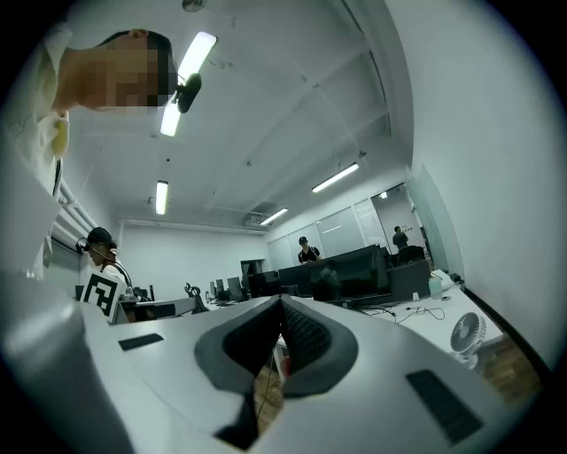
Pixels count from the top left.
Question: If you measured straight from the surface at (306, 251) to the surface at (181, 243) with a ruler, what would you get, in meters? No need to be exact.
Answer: 3.46 meters

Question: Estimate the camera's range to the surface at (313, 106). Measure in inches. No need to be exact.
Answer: 69 inches

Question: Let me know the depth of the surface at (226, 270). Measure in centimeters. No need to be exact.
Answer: 405 centimeters

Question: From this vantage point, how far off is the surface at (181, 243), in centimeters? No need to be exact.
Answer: 329 centimeters

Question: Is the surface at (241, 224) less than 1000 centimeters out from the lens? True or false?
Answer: True

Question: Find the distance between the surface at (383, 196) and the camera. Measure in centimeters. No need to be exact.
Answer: 272 centimeters

